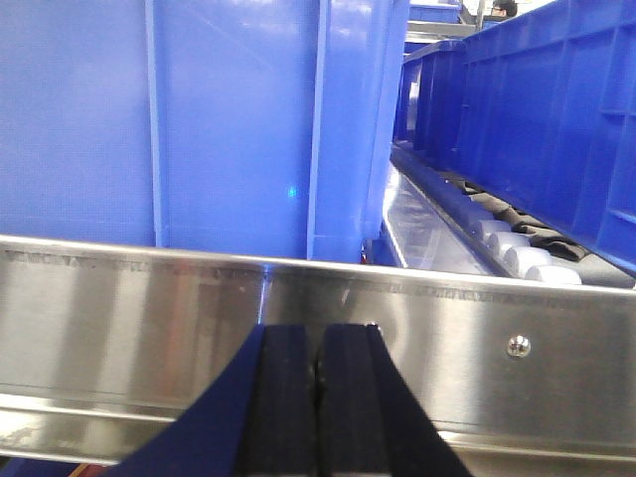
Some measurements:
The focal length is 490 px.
Work out how far point 269,171 is from the camera's viewpoint. Measure in centimetres.

22.9 cm

What's nearer the camera in this picture, point 216,370 or point 286,350?

point 286,350

What's the camera's distance to point 139,106, in centimetres?

21.4 cm

